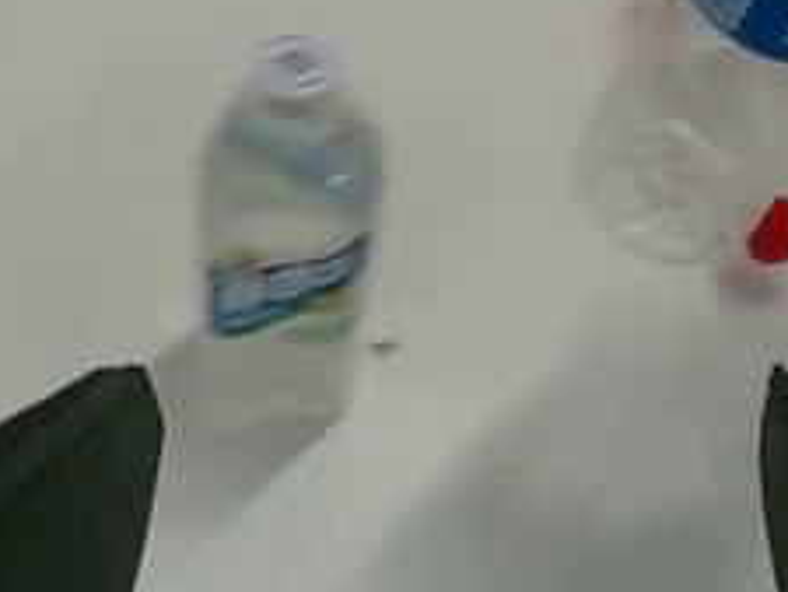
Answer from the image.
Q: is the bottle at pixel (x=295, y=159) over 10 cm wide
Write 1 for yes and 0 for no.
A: 0
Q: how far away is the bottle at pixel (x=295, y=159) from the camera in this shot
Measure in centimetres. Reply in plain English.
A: Looking through the camera, the bottle at pixel (x=295, y=159) is about 46.2 cm away.
